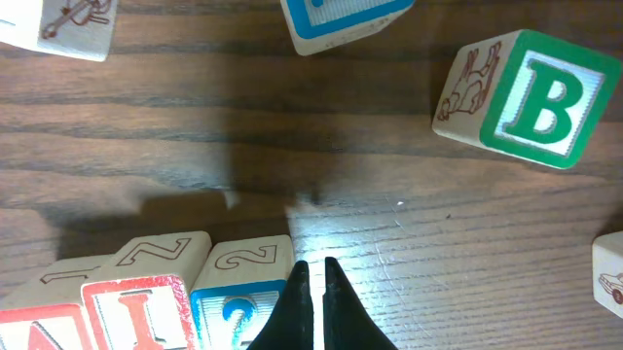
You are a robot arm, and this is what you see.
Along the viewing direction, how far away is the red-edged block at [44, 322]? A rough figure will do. around 9 centimetres
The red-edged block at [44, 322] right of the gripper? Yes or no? no
